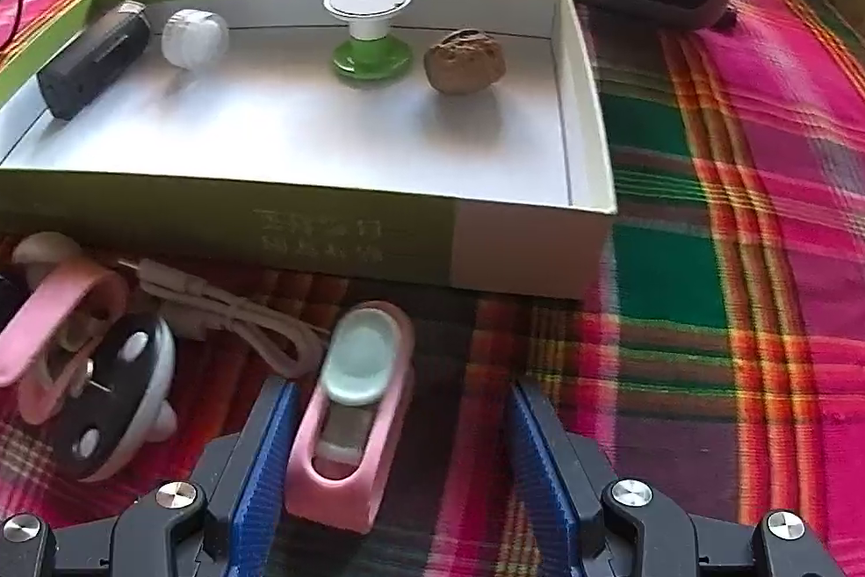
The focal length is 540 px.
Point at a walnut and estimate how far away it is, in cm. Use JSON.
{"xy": [467, 60], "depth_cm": 18.4}
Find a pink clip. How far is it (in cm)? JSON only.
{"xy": [82, 297], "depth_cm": 13.3}
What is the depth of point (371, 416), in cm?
10.7
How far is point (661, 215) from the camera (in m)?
0.164
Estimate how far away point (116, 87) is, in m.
0.224
